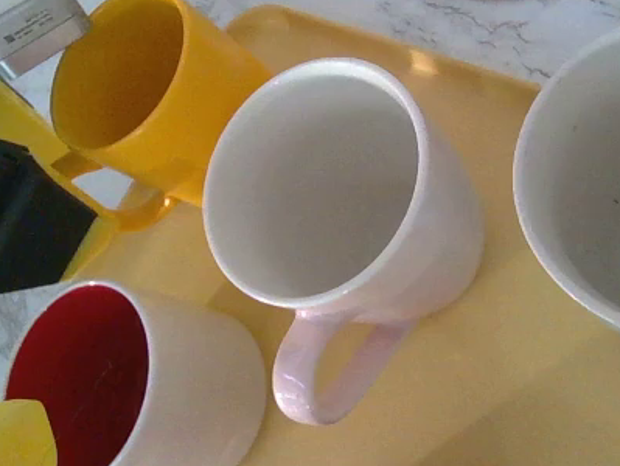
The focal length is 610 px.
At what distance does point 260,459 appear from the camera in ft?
0.944

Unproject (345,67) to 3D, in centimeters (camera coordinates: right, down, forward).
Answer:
(1.2, -5.3, 19.5)

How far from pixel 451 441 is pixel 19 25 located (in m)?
0.236

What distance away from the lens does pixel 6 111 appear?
11.00 inches

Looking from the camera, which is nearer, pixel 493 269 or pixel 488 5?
pixel 493 269

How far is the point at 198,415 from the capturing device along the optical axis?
251 mm

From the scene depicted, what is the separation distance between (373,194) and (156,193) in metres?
0.135

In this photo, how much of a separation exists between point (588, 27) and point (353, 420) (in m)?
0.204

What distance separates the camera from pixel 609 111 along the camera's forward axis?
16.9 centimetres

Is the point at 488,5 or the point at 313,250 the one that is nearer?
the point at 313,250

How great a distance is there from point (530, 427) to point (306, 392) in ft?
0.324

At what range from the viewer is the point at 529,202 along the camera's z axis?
150 millimetres

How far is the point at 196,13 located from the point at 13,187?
0.334 ft

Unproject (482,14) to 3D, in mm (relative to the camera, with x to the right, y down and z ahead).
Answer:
(86, -108, 293)

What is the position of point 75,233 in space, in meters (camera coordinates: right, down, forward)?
(-0.098, 0.000, 0.263)

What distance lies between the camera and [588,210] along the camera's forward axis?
0.654 feet

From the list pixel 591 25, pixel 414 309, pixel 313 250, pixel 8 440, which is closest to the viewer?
pixel 8 440

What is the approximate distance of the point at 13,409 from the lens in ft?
0.295

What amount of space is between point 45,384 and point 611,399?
23.3 cm

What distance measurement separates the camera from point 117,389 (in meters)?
0.313

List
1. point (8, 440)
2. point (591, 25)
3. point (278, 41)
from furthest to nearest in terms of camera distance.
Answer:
point (278, 41)
point (591, 25)
point (8, 440)

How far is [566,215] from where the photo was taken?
179 millimetres
